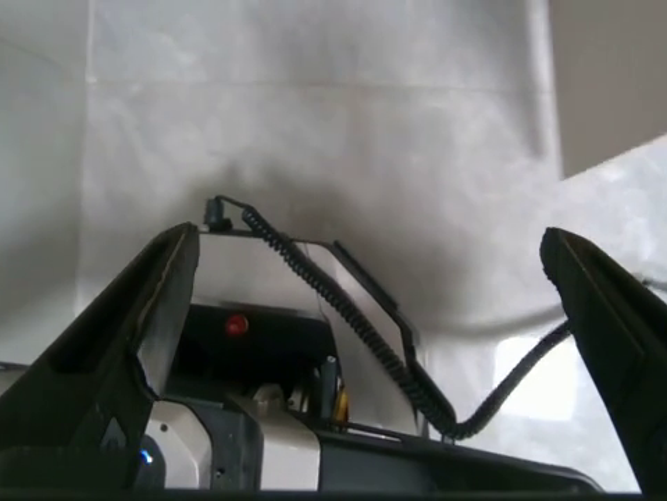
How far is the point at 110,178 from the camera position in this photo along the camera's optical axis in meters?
0.898

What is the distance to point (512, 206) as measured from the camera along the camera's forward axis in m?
0.722

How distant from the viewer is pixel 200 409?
535 mm

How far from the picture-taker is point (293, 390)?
73.0cm

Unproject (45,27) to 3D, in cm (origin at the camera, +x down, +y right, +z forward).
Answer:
(-39.0, -50.3, 79.4)

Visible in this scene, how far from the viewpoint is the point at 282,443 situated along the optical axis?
0.486 metres

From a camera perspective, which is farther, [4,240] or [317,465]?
[4,240]

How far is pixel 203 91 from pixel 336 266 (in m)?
0.419

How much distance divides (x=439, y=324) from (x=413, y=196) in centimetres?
22.3

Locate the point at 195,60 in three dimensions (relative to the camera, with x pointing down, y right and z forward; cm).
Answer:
(-34.9, -25.4, 83.6)

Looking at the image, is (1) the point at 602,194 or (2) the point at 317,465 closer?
(2) the point at 317,465

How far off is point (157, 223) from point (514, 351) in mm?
687

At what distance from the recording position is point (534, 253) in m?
0.727

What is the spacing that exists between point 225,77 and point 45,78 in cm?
31.7

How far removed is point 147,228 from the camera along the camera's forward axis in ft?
2.896

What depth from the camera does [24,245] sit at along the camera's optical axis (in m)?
0.816

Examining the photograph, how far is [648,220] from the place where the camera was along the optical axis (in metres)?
0.685

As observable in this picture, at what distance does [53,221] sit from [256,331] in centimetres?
47.1

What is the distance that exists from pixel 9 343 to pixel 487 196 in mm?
865

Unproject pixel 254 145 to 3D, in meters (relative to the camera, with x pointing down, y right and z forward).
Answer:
(-0.188, -0.140, 0.816)
